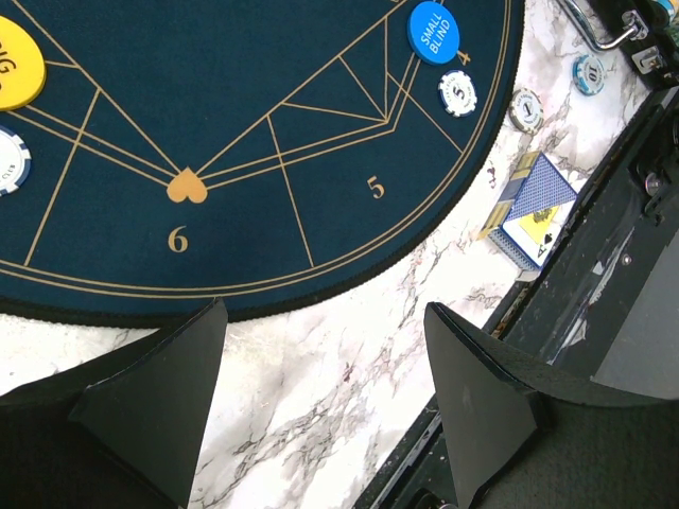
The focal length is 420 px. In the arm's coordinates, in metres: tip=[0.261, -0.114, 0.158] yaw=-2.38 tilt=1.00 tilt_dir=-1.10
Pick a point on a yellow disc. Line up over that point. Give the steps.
Yellow disc: at (22, 63)
Where the gripper would land: (245, 300)
Gap right in the picture ≈ -0.124 m
Gap up in the picture ≈ 0.129 m
Picture right, in the arm's axes = (cos(yaw), sin(yaw)) = (cos(-2.38), sin(-2.38)) = (-0.724, -0.690)
Picture up, in the arm's axes = (-sin(yaw), cos(yaw)) = (0.690, -0.724)
Move = gap right × picture right + gap up × picture up = -0.124 × (-0.724, -0.690) + 0.129 × (0.690, -0.724) = (0.179, -0.008) m
New position = tip + move = (0.261, -0.114) + (0.179, -0.008) = (0.440, -0.122) m
Distance to move = √(0.179² + (-0.008)²) = 0.179 m
Already lined up (within 0.02 m)? 0.179 ≥ 0.02, so no
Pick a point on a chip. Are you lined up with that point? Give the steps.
Chip: at (15, 156)
Where the gripper would land: (245, 300)
Gap right in the picture ≈ -0.126 m
Gap up in the picture ≈ 0.079 m
Picture right, in the arm's axes = (cos(yaw), sin(yaw)) = (cos(-2.38), sin(-2.38)) = (-0.724, -0.690)
Picture up, in the arm's axes = (-sin(yaw), cos(yaw)) = (0.690, -0.724)
Move = gap right × picture right + gap up × picture up = -0.126 × (-0.724, -0.690) + 0.079 × (0.690, -0.724) = (0.146, 0.030) m
New position = tip + move = (0.261, -0.114) + (0.146, 0.030) = (0.407, -0.084) m
Distance to move = √(0.146² + 0.030²) = 0.149 m
Lined up (within 0.02 m)? 0.149 ≥ 0.02, so no
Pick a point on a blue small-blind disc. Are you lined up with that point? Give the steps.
Blue small-blind disc: at (432, 27)
Where the gripper would land: (245, 300)
Gap right in the picture ≈ 0.145 m
Gap up in the picture ≈ 0.221 m
Picture right, in the arm's axes = (cos(yaw), sin(yaw)) = (cos(-2.38), sin(-2.38)) = (-0.724, -0.690)
Picture up, in the arm's axes = (-sin(yaw), cos(yaw)) = (0.690, -0.724)
Move = gap right × picture right + gap up × picture up = 0.145 × (-0.724, -0.690) + 0.221 × (0.690, -0.724) = (0.048, -0.260) m
New position = tip + move = (0.261, -0.114) + (0.048, -0.260) = (0.309, -0.374) m
Distance to move = √(0.048² + (-0.260)²) = 0.264 m
Lined up (within 0.02 m)? 0.264 ≥ 0.02, so no
